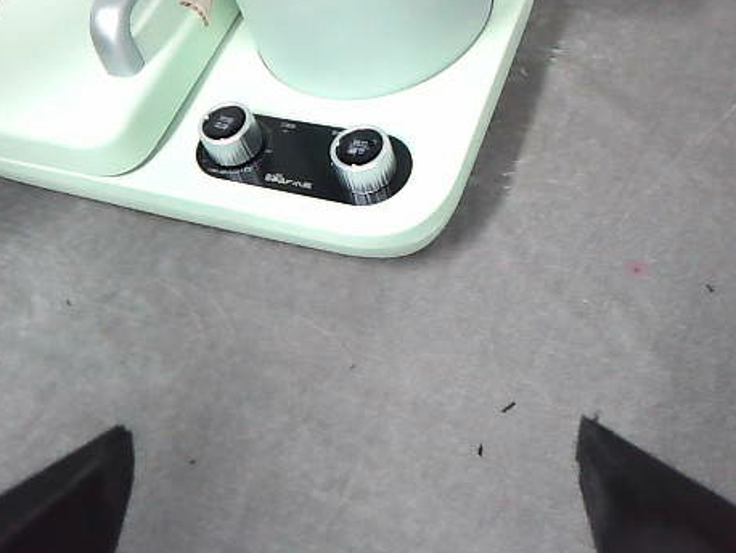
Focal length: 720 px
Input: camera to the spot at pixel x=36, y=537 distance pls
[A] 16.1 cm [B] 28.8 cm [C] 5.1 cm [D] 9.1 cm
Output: D
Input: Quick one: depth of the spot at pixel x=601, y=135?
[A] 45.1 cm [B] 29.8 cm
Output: A
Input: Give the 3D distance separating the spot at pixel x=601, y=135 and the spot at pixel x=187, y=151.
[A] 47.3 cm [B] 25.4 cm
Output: B
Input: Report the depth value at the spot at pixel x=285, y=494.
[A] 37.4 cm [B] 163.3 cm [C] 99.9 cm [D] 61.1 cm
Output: A
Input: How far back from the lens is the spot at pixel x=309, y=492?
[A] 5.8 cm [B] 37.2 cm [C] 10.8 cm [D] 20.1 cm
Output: B
